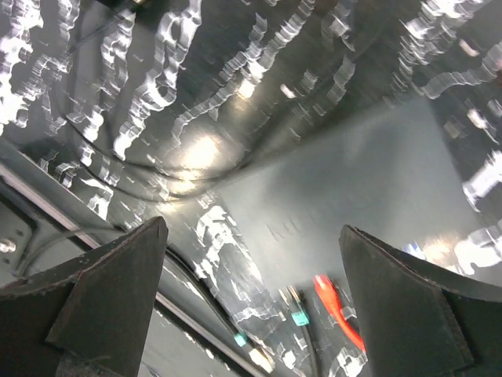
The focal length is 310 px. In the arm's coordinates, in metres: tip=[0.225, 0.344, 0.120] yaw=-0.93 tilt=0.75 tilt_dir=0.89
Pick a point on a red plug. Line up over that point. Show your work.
Red plug: pixel (326, 292)
Where the gripper would land: (282, 195)
Offset right in the image ~ 0.038 m
Offset up in the image ~ -0.082 m
Image right, in the arm's axes = (cos(yaw), sin(yaw)) = (cos(-0.93), sin(-0.93)) = (0.598, -0.802)
Image up, in the arm's axes = (-sin(yaw), cos(yaw)) = (0.802, 0.598)
Move = offset right * image right + offset up * image up = 0.038 * (0.598, -0.802) + (-0.082) * (0.802, 0.598) = (-0.043, -0.080) m
Goal = tip + move = (0.225, 0.344) + (-0.043, -0.080) = (0.182, 0.264) m
Length of the move = sqrt((-0.043)**2 + (-0.080)**2) = 0.091 m
Lined up already (within 0.02 m)? 0.091 >= 0.02, so no
